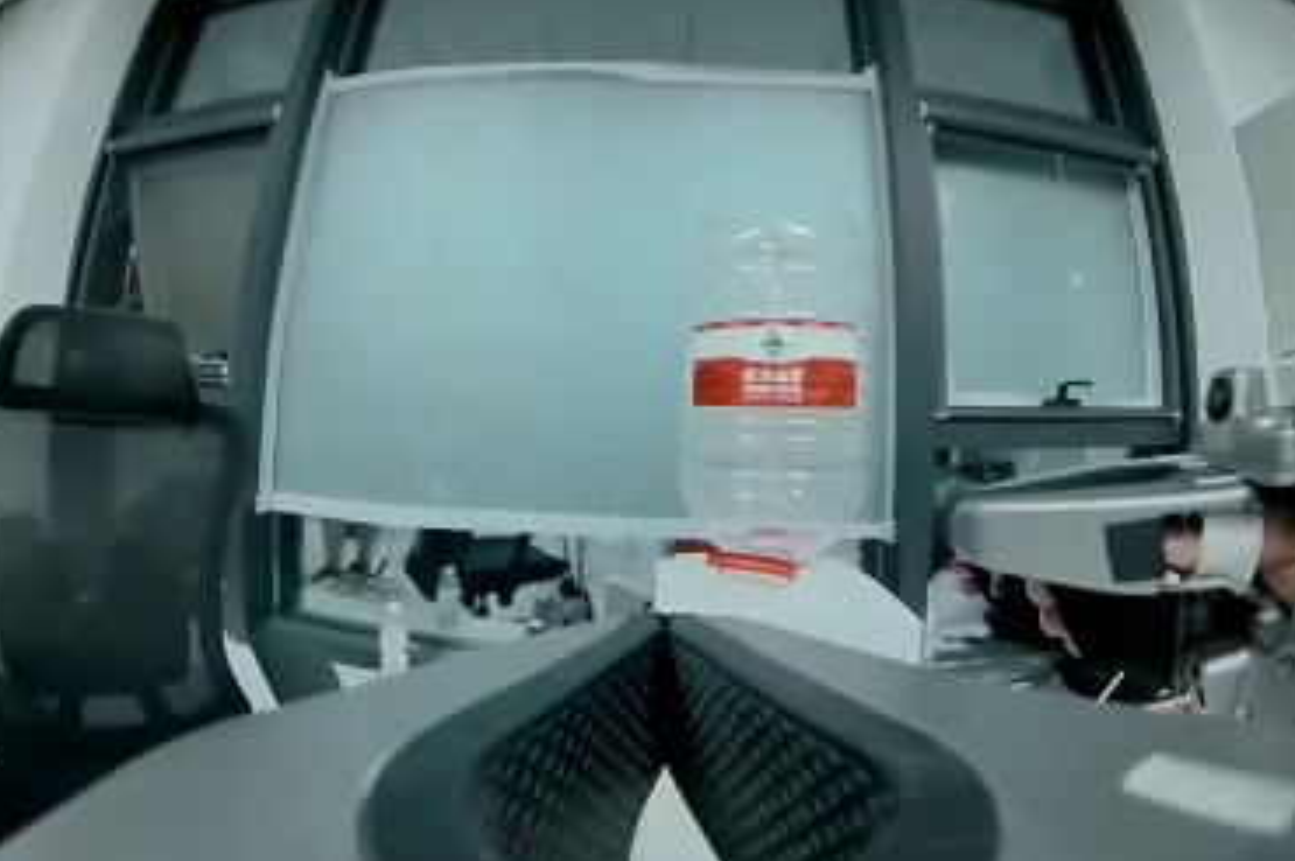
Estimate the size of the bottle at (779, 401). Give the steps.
Real size ≈ 40.3 cm
Edges: (770, 568), (789, 222)
Size in pixels = √((789 - 770)² + (568 - 222)²) = 347 px
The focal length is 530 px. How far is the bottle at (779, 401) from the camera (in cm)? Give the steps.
Depth = focal length × real size / size in pixels = 530 × 40.3 / 347 = 61.6 cm
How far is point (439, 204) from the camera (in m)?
1.275
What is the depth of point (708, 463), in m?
0.614
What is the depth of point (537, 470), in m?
1.214
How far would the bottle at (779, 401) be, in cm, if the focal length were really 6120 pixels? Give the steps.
Depth = focal length × real size / size in pixels = 6120 × 40.3 / 347 = 710.8 cm
